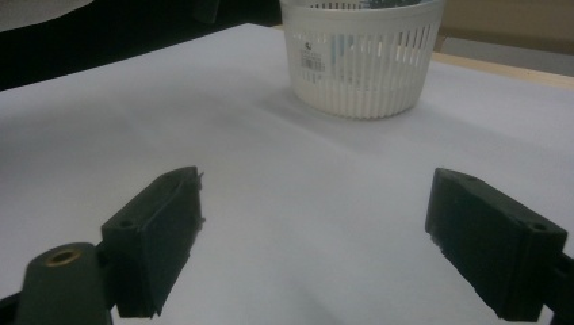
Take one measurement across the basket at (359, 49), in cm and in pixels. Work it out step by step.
True span ~ 13.5 cm
Edge pixels: (289, 59), (429, 59)
Apparent span = 429 - 289 = 140 px
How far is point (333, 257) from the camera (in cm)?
17.8
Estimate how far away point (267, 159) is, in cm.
25.9
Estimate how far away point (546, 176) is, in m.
0.214
